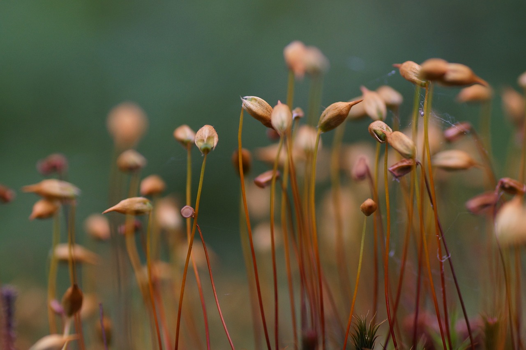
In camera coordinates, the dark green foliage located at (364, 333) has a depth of 4.1 centimetres.
